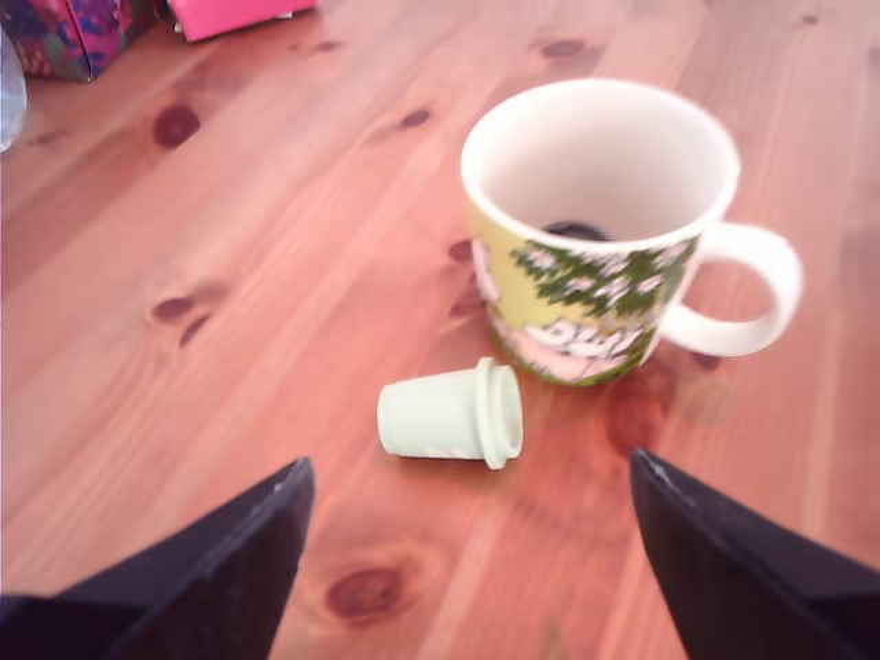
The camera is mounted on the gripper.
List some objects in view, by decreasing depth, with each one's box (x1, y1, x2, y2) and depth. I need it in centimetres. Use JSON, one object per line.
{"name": "dark floral box", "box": [0, 0, 166, 81], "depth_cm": 36.2}
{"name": "yellow floral mug", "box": [461, 78, 802, 385], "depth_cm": 23.6}
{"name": "light green plastic cup", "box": [377, 358, 524, 470], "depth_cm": 19.1}

